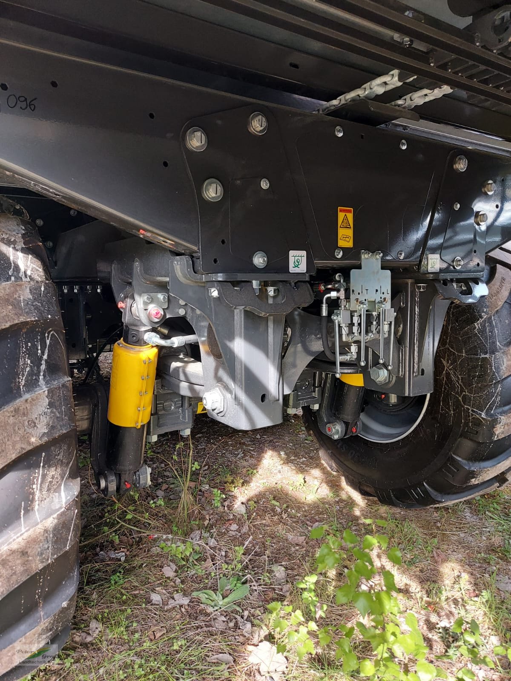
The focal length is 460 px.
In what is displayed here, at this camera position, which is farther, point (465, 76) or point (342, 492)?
point (342, 492)

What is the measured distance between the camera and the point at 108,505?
250cm

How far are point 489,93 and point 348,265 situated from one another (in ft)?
2.13

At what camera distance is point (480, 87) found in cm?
129

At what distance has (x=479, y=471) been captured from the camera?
2.10 metres

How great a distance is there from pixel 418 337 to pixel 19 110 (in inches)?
63.9

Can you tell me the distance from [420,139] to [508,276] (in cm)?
79

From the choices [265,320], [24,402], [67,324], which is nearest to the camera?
[24,402]

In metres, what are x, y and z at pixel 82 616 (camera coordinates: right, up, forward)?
(-0.68, -1.09, 1.83)

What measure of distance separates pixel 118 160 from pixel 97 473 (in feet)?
4.57

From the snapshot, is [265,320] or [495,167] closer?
[265,320]

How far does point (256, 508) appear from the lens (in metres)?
2.64

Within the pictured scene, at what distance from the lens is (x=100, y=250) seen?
7.37 ft

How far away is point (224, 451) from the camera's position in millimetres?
3295

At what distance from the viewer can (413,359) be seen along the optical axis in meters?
1.98

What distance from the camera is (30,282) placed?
1212 millimetres

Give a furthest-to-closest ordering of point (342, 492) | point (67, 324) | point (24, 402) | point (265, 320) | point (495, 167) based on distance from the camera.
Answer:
point (342, 492) → point (67, 324) → point (495, 167) → point (265, 320) → point (24, 402)

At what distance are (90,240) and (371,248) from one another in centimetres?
136

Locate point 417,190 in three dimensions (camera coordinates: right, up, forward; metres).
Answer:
(0.60, 0.56, 1.72)

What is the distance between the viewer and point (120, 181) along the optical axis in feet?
3.85

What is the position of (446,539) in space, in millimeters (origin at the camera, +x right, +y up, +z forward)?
(999, -1041, 2420)

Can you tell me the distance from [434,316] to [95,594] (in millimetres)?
1847

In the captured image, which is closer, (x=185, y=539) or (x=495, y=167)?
(x=495, y=167)
